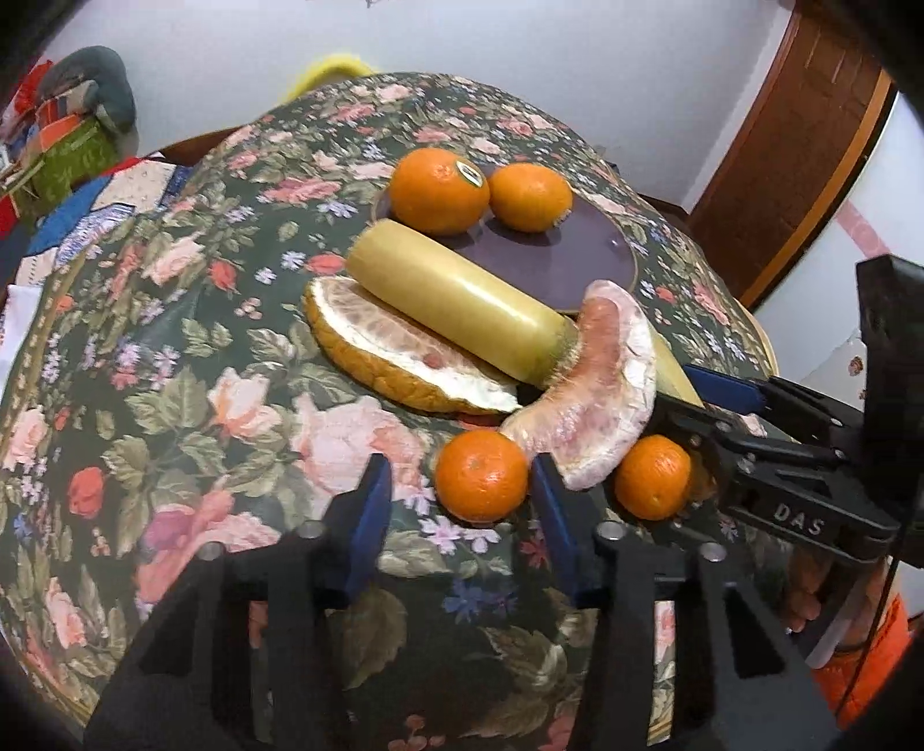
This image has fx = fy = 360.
**Measure the straight-line distance from the pomelo wedge located at (595, 399) to the pomelo peel located at (393, 359). Round it. Don't use digits.**
eight centimetres

**Confirm or deny: the pomelo peel located at (393, 359) is wider than 2 centimetres.**
yes

**What depth would a depth sensor at the camera report for the pomelo wedge located at (595, 399)? Round it. Don't use digits.**
thirteen centimetres

